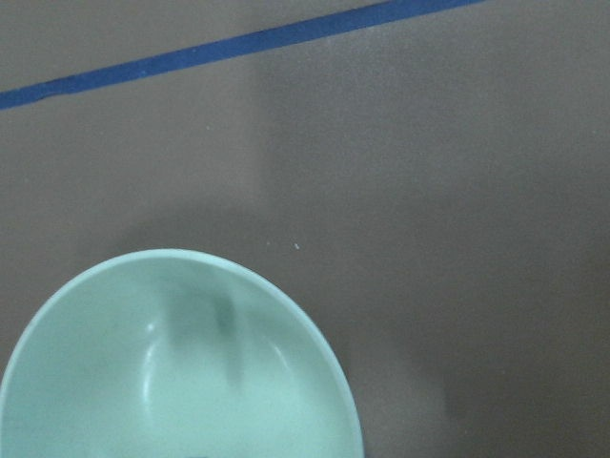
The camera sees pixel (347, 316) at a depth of 19.6 cm.
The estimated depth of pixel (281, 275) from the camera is 20.3 cm.
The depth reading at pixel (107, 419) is 19.3 cm.
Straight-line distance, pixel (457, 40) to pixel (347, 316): 13.1 cm.
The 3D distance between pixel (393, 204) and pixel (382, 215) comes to 0.7 cm.
